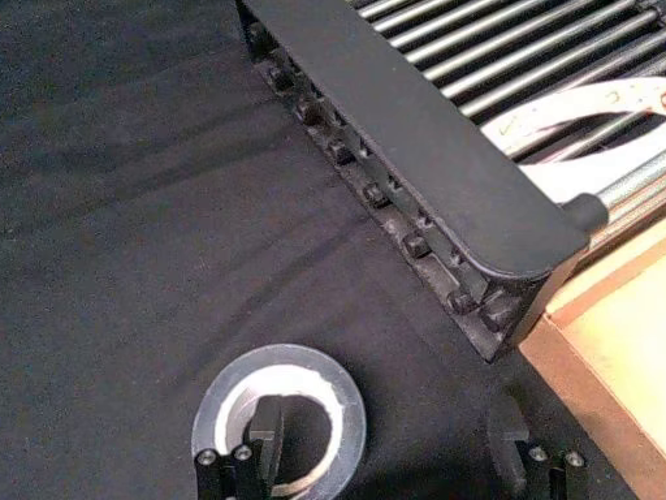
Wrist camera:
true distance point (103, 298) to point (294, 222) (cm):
9
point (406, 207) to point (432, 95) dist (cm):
7
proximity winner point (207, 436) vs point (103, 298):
point (207, 436)
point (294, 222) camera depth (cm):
25
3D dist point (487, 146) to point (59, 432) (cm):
19
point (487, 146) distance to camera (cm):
15
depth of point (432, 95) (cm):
16
